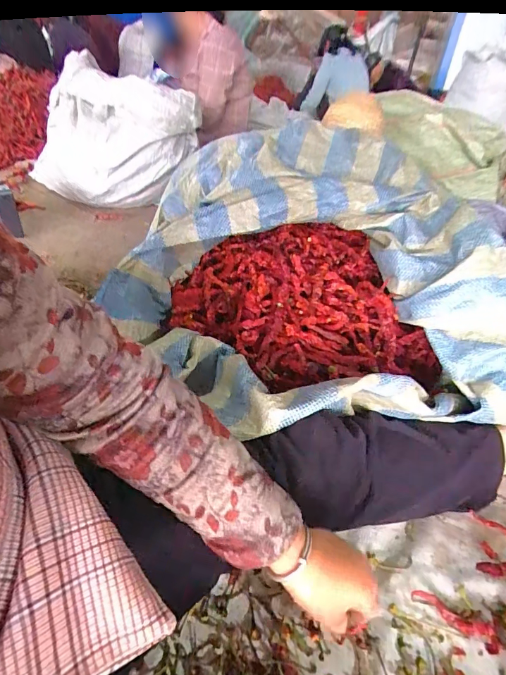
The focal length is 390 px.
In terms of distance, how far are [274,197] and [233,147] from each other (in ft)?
0.929

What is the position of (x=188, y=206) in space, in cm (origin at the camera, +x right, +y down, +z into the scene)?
(-12.2, -24.8, 74.7)

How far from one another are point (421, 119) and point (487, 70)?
150.3cm

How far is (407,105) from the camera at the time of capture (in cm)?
100.5

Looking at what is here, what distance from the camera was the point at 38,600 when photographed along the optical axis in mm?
234

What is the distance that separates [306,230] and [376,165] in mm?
174

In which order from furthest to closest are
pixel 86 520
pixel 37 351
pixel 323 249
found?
pixel 323 249 > pixel 86 520 > pixel 37 351

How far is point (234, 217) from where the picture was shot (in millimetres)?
558

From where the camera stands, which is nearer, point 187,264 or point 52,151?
point 187,264

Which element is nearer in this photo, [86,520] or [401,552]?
[86,520]

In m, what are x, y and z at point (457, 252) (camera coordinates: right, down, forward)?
(0.278, -0.116, 0.536)

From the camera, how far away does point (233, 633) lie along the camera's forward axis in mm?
383

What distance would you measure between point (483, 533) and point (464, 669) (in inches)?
6.24

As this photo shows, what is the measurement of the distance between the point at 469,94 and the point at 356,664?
268.6cm

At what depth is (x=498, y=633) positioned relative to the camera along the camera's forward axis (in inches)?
15.74

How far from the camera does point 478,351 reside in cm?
50.1

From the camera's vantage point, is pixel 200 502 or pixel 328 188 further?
pixel 328 188

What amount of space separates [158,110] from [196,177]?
0.530 meters

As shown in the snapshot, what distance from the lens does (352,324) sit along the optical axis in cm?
57.3

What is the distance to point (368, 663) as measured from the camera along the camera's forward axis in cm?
37.5

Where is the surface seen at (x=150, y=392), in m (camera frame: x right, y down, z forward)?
(-0.081, 0.043, 0.312)

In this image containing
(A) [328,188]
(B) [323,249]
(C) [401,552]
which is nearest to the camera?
(C) [401,552]

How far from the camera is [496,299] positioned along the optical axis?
493 millimetres
